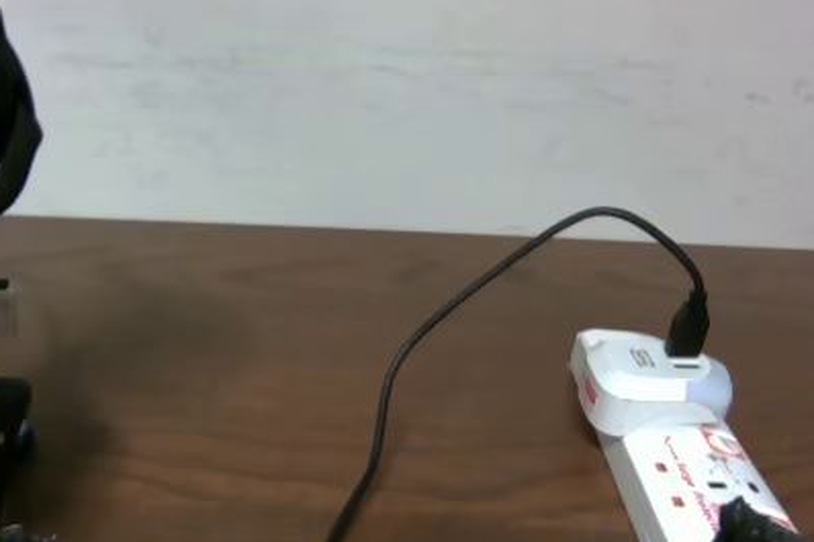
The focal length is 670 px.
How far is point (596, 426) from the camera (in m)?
0.355
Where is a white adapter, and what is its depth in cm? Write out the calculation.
Location: (655, 397)
Opposite edges: (623, 501), (742, 452)
Size in the image = √((742 − 623)² + (501 − 452)²) = 129 px
Real size ≈ 6.5 cm
Depth = focal length × real size ÷ size in the image = 670 × 6.5 ÷ 129 = 33.8 cm
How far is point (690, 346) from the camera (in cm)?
35.1
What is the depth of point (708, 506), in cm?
29.4
